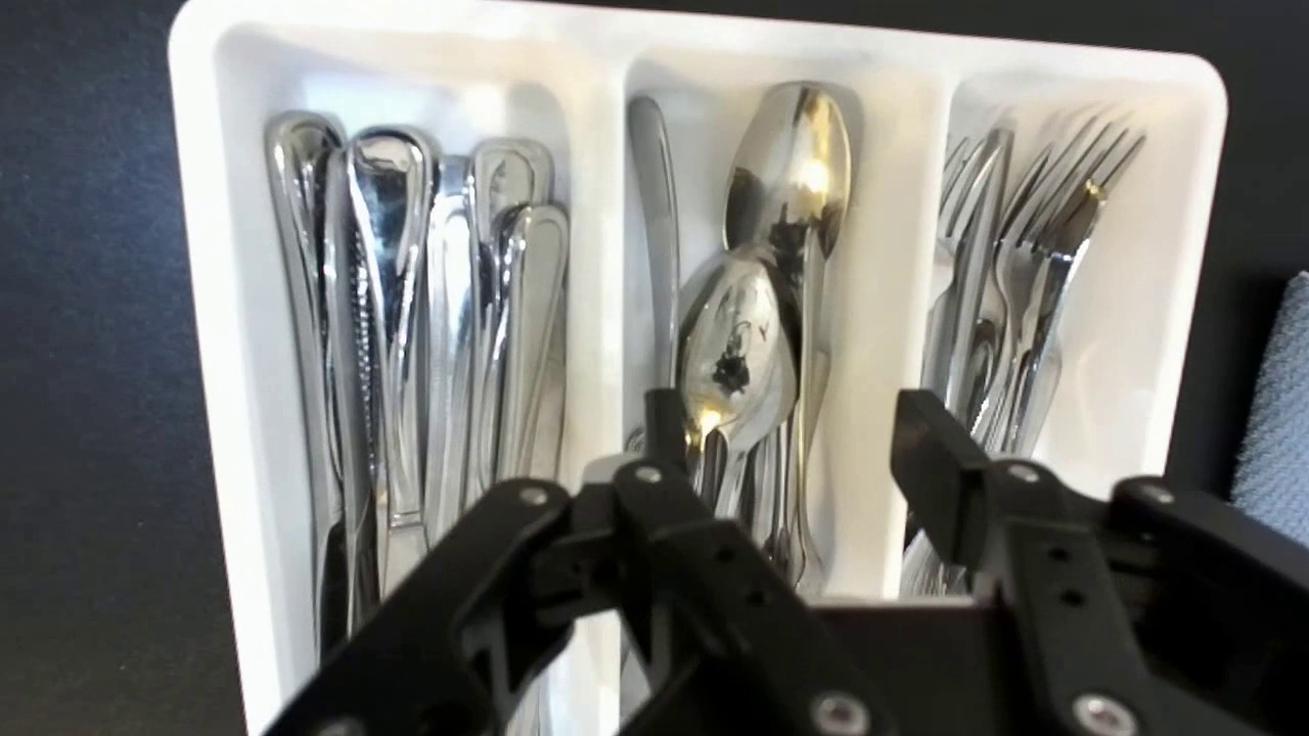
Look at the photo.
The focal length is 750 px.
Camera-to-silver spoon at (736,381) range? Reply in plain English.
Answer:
Somewhere near 9.7 in.
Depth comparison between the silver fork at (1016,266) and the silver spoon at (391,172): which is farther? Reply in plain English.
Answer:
the silver fork
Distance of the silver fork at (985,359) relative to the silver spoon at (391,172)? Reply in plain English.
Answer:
~8.3 in
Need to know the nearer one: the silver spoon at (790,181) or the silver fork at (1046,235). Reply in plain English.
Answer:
Should be the silver spoon.
